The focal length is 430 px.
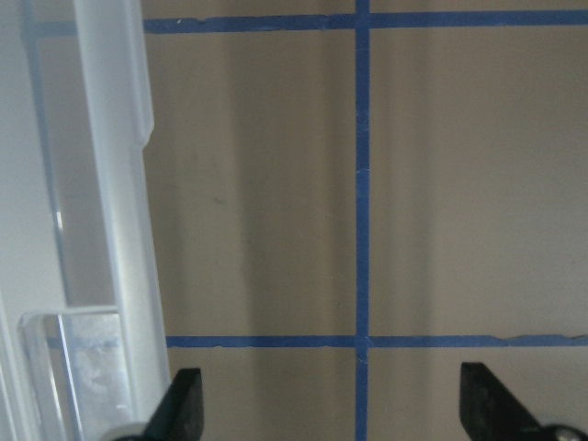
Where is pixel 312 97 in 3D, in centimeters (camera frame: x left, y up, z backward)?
(-1.2, 8.9, -30.8)

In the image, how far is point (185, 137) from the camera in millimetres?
316

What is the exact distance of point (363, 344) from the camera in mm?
346

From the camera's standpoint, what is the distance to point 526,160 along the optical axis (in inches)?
12.33

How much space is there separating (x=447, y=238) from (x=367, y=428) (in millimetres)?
175

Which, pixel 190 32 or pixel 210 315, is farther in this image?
pixel 210 315

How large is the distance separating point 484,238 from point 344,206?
110mm

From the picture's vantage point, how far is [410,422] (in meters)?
0.359

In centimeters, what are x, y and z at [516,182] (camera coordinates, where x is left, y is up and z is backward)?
(-16.4, 2.8, -31.6)

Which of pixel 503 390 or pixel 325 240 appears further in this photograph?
pixel 325 240

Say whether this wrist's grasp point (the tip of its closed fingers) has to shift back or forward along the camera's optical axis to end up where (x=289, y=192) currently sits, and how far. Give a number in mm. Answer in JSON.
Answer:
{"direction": "forward", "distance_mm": 162}

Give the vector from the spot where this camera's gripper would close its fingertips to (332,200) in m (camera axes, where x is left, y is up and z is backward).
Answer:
(-0.016, 0.073, -0.163)

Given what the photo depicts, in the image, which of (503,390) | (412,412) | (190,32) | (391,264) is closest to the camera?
(503,390)

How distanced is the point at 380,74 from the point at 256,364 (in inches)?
9.66

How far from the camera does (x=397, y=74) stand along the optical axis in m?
0.303

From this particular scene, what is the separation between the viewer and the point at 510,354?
34.4 centimetres

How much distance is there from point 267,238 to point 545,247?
212 mm

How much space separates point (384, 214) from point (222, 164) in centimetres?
12.7

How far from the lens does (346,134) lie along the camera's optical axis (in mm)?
313

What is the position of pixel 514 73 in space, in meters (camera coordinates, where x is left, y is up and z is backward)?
(-0.154, 0.104, -0.301)

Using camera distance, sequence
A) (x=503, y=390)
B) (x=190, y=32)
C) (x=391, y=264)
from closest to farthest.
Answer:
1. (x=503, y=390)
2. (x=190, y=32)
3. (x=391, y=264)

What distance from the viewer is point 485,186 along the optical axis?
318mm

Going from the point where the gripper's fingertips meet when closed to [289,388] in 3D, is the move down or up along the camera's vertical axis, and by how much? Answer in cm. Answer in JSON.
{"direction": "down", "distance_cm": 8.2}

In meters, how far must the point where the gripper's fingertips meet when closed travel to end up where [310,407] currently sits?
0.222

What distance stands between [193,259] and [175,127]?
10.2 centimetres

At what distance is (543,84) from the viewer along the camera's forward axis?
0.991ft

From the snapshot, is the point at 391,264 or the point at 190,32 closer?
the point at 190,32
